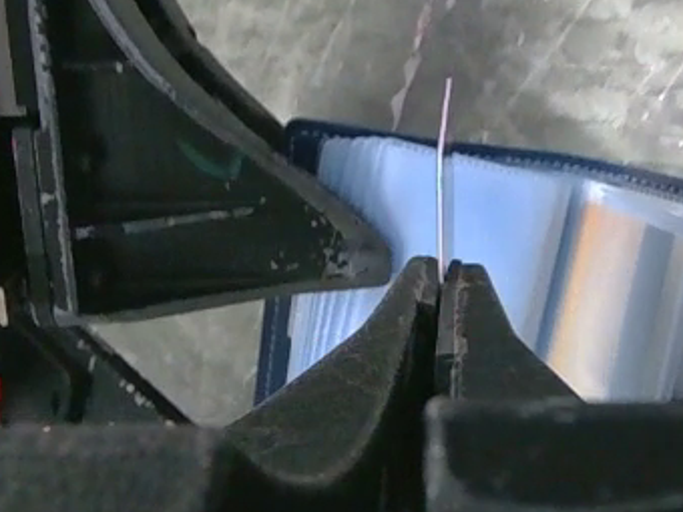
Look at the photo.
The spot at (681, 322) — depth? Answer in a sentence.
From where the picture was taken, the spot at (681, 322) is about 20 cm away.
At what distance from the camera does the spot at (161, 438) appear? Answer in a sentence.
From where the picture was taken, the spot at (161, 438) is about 4 cm away.
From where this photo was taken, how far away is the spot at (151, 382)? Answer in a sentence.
From the lens, the spot at (151, 382) is about 40 cm away.
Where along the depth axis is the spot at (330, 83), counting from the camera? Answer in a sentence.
The depth at the spot at (330, 83) is 31 cm.
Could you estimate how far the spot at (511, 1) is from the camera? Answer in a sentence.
By my estimate, the spot at (511, 1) is 25 cm from the camera.
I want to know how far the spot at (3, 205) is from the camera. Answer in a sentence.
The estimated depth of the spot at (3, 205) from the camera is 22 cm.
